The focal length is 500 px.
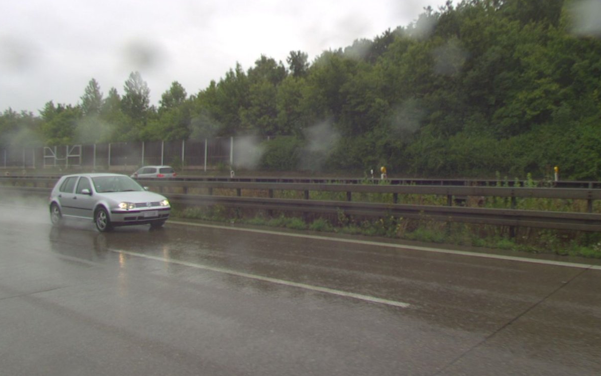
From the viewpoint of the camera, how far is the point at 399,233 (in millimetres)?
11094

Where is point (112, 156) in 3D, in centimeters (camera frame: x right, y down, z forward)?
(-2518, -412, 6669)

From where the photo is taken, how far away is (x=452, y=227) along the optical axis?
1019 centimetres

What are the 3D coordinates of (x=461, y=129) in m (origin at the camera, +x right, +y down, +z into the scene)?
(11.95, -4.21, 37.49)

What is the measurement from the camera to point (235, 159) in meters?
51.7

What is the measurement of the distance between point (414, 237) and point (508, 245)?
7.04 feet

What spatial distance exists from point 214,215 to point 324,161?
1157 inches

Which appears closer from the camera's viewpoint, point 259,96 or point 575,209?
point 575,209

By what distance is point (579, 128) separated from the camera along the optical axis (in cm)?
3195

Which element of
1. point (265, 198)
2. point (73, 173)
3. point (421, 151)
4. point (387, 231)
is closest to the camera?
point (387, 231)

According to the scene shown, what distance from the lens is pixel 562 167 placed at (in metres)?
31.5

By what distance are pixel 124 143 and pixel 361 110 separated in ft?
111

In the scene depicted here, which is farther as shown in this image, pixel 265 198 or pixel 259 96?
pixel 259 96

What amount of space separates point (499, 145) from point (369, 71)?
61.2ft

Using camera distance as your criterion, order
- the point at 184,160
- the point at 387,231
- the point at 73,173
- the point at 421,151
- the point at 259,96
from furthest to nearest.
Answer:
1. the point at 73,173
2. the point at 184,160
3. the point at 259,96
4. the point at 421,151
5. the point at 387,231

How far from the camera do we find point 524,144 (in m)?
33.2

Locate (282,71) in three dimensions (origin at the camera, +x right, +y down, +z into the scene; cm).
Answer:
(-210, -1330, 5869)

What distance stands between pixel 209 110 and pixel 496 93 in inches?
1220

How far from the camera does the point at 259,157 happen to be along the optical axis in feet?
160

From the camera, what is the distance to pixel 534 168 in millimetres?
32685

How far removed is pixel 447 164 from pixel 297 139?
15.9m

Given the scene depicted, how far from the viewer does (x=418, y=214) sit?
1240 cm

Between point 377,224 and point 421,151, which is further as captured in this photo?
point 421,151
